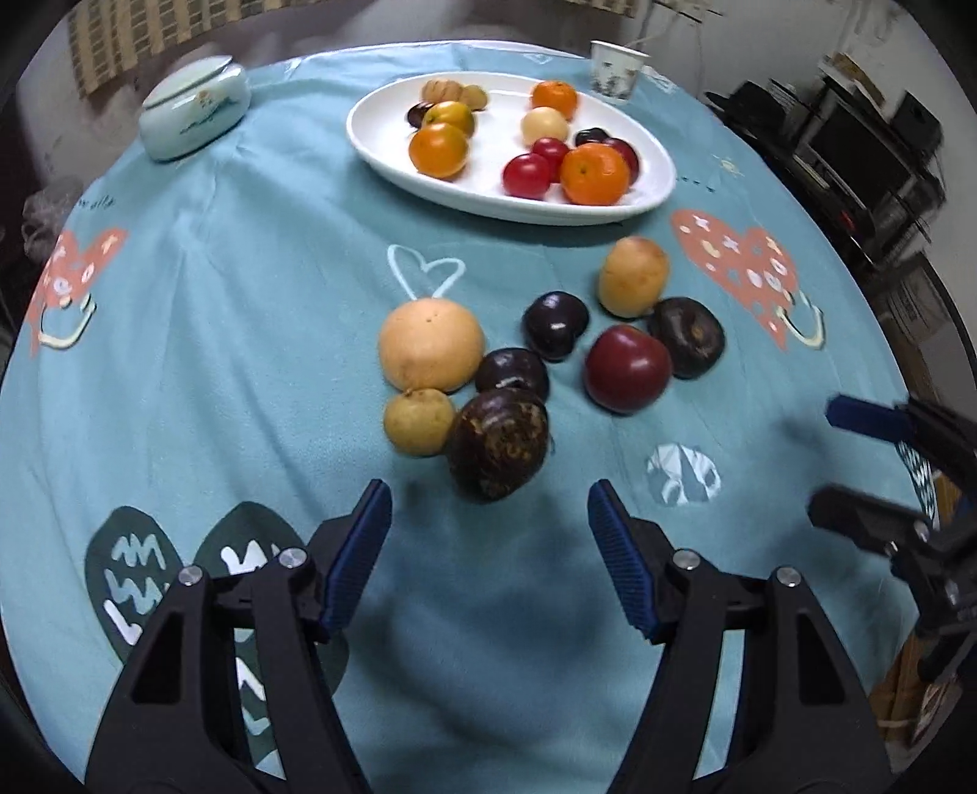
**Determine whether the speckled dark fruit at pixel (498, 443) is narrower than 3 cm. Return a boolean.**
False

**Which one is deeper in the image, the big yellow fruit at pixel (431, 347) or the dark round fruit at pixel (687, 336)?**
dark round fruit

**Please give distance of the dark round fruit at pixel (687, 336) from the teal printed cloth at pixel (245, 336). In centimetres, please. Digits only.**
22.6

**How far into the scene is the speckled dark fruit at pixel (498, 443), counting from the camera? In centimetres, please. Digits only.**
12.6

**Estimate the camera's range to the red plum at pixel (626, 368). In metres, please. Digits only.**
0.148

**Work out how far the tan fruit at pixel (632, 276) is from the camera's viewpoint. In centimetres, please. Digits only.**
16.9

